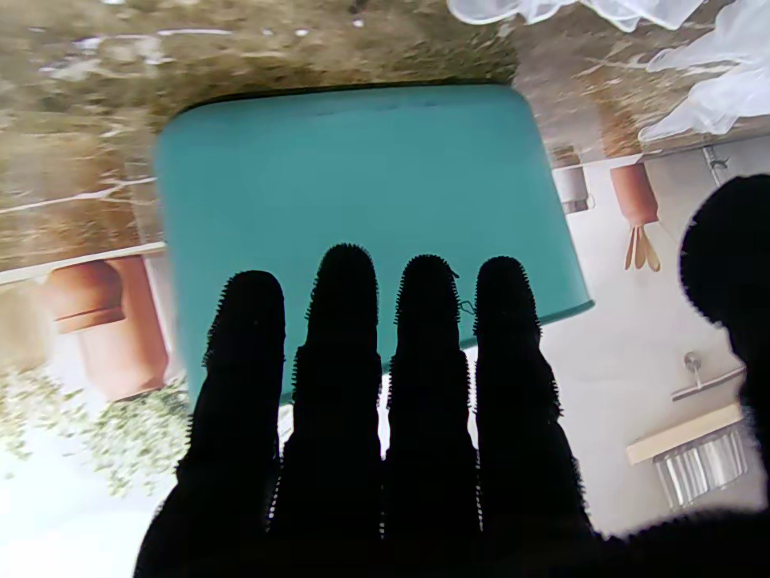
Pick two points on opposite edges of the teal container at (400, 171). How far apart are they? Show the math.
Physical size ≈ 21.6 cm
Opposite edges: (170, 257), (555, 190)
Apparent size = sqrt((555 - 170)^2 + (257 - 190)^2) = 391 px
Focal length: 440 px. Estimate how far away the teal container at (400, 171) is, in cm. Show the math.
Depth = focal length * physical size / apparent size = 440 * 21.6 / 391 = 24.3 cm
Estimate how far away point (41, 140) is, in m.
0.208
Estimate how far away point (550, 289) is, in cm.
25.4
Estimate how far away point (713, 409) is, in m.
0.703
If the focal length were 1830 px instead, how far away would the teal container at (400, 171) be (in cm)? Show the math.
Depth = focal length * physical size / apparent size = 1830 * 21.6 / 391 = 101.1 cm
